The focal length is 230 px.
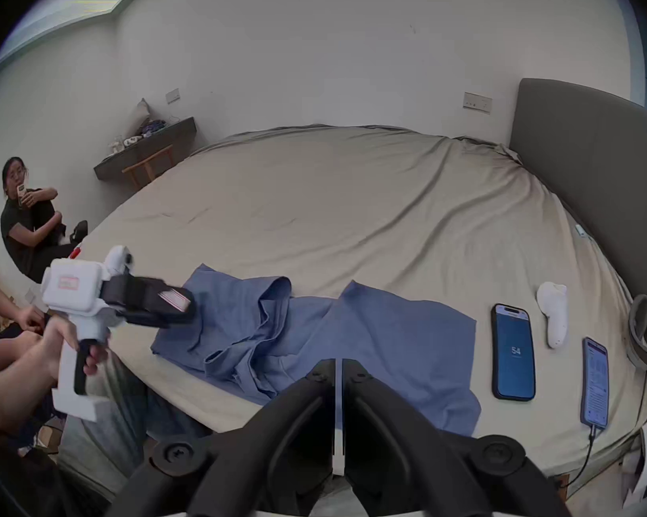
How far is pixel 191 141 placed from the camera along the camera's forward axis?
1.579 metres

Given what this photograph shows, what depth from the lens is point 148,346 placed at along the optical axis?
291 millimetres

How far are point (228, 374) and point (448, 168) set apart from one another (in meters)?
0.868

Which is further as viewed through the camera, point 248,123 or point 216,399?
point 248,123

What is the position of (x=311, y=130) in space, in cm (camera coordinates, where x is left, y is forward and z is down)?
(8.3, 122.7, -76.9)

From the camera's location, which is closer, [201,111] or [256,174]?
[256,174]

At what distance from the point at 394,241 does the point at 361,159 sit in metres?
0.487

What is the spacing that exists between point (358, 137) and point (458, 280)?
3.143 ft

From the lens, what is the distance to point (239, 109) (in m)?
1.347

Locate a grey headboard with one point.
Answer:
(596, 211)

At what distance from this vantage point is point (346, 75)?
1052 millimetres

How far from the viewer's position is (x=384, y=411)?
0.188 feet

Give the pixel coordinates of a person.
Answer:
(27, 221)

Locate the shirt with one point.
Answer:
(391,334)

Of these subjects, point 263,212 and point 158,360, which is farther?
point 263,212

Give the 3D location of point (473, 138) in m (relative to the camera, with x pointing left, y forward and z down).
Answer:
(-0.896, 1.056, -0.750)

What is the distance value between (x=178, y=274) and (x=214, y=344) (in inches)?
8.48

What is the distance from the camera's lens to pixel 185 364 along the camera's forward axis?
260 millimetres

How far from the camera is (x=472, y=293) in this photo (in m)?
0.312

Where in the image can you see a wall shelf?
(146,147)

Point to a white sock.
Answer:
[551, 315]

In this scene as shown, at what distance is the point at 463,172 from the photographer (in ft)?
2.192
